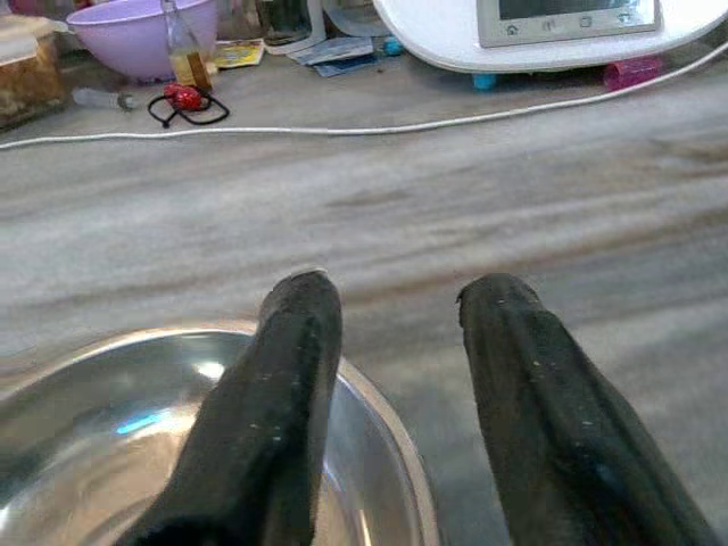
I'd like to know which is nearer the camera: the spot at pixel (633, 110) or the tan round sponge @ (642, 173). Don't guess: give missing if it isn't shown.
missing
If I'm looking through this camera, how far away is the spot at pixel (104, 270)? Measure in centimetres. Leave out the unit.
21.2
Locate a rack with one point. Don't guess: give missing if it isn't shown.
missing
How far apart, point to point, are the spot at pixel (423, 207) and the spot at pixel (87, 240)? Measure in centimetres. Leave out the unit.
17.0
Does the photo show a bowl? Write 1 for yes and 0 for no.
1
